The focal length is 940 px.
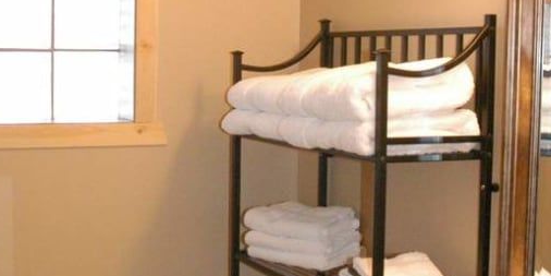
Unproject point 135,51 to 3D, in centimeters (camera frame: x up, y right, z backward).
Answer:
(29, -48, -319)

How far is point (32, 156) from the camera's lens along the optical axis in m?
3.07

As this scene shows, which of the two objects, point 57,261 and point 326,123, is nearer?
point 326,123

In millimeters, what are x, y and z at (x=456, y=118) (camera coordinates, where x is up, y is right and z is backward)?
(49, 450, -2363)

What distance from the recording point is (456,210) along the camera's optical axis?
2.57 meters

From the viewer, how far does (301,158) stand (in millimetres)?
3440

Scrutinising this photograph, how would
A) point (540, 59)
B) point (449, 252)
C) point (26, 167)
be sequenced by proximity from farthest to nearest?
point (26, 167), point (449, 252), point (540, 59)

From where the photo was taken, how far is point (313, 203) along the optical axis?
3.34 m

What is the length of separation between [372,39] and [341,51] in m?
0.20

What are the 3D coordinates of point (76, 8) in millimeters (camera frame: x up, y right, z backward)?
(446, -683, -3206)

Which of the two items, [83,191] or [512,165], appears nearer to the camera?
[512,165]

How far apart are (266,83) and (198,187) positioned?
2.54ft

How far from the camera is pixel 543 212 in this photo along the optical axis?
2212mm

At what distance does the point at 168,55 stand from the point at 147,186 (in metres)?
0.46

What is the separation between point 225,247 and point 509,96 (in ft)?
4.65

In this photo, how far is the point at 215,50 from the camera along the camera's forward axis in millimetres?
3312

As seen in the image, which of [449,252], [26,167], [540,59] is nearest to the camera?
[540,59]

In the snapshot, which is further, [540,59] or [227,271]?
[227,271]

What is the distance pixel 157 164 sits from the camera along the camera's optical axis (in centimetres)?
325

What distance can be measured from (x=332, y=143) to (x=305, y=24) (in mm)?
1118

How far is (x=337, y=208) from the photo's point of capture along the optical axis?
9.46ft

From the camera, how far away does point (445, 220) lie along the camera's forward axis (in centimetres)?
261

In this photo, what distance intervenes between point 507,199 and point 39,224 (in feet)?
5.16
